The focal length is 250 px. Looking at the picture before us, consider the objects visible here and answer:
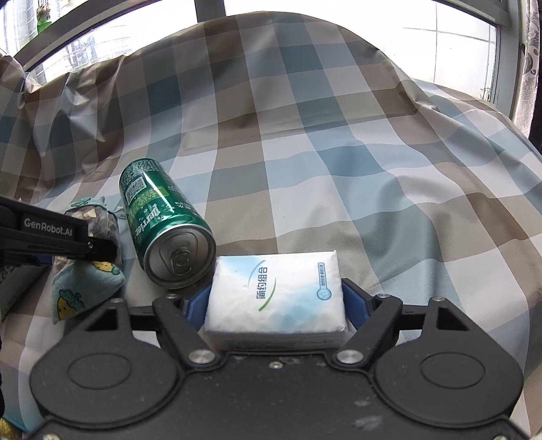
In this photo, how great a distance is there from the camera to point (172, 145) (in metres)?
0.368

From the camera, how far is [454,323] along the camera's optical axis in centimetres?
6.7

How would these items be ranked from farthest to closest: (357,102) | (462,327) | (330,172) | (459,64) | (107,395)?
1. (459,64)
2. (357,102)
3. (330,172)
4. (462,327)
5. (107,395)

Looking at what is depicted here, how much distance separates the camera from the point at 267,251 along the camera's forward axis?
0.188 metres

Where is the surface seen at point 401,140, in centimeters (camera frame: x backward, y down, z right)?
(-30.1, -11.1, 16.6)

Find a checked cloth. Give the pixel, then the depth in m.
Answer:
(338, 152), 0.285 m

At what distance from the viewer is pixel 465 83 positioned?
71.7 cm

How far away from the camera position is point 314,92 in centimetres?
36.5

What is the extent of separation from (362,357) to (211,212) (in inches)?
8.03

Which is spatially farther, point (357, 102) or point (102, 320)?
point (357, 102)

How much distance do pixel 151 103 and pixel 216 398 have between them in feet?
1.576

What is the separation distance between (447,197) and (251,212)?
18.7 centimetres

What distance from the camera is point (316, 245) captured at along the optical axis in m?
0.182

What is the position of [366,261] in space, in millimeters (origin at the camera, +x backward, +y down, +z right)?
(-168, 27, 61)

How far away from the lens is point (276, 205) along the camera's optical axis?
22.8 cm

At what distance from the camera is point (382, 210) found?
20.4 centimetres

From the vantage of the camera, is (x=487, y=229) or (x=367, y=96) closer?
(x=487, y=229)

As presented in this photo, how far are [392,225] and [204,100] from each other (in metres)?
0.360
